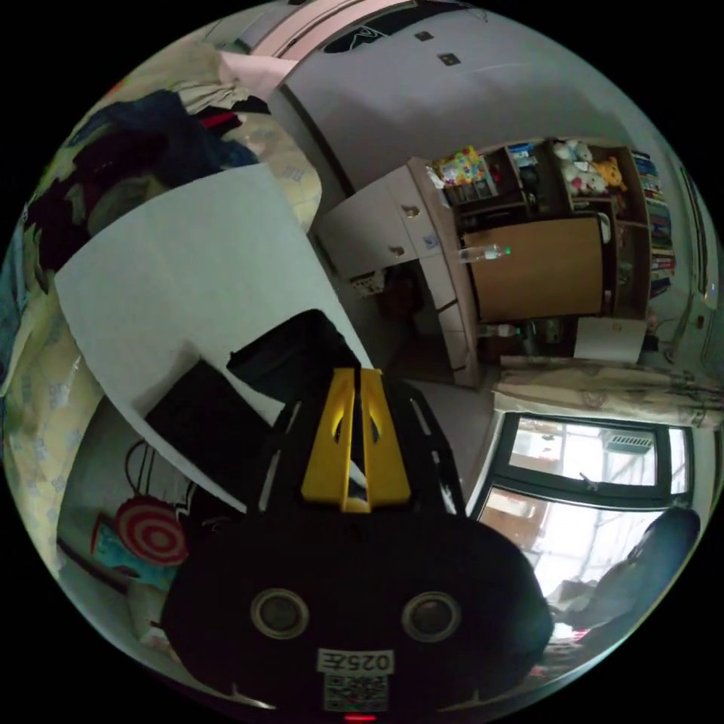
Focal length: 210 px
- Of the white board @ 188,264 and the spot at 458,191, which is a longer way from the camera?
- The spot at 458,191
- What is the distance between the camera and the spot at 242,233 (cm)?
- ~30.0cm
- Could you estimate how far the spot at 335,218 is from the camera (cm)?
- ~105.7cm
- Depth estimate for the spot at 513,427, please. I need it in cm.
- ~132.4cm
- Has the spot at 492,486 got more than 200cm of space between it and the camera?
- No
